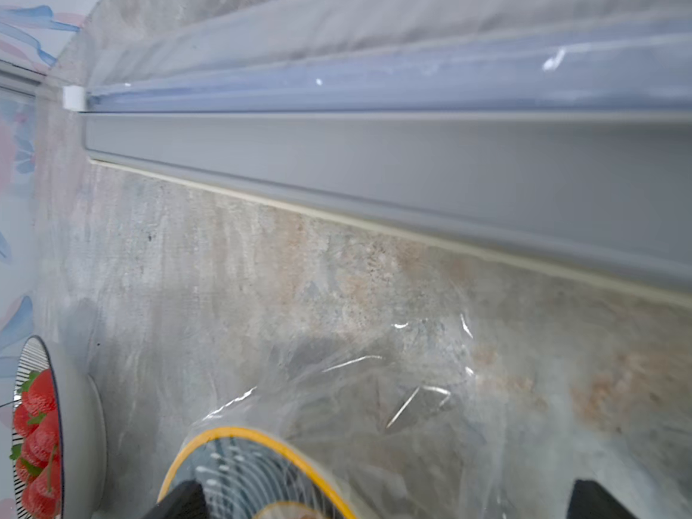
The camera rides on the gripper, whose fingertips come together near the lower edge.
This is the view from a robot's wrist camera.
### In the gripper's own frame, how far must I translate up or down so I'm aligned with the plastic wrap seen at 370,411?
34 mm down

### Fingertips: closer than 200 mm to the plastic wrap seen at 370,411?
yes

